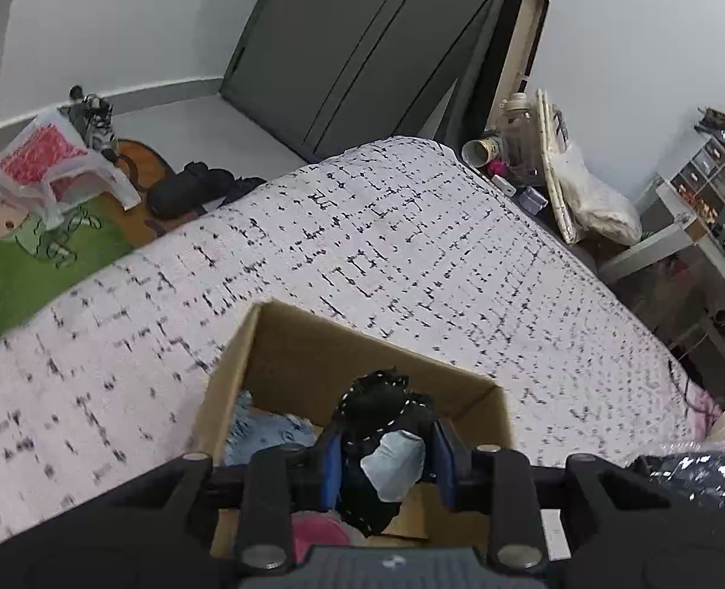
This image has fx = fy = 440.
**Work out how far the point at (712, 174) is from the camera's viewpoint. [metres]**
0.760 m

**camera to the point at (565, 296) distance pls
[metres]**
0.586 m

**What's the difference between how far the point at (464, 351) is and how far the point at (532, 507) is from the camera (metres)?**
0.326 m

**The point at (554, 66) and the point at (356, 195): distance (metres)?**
0.868 m

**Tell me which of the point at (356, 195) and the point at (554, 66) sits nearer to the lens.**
the point at (356, 195)

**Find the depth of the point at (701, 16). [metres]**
0.687 m

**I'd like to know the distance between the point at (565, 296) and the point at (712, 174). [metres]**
0.635 m

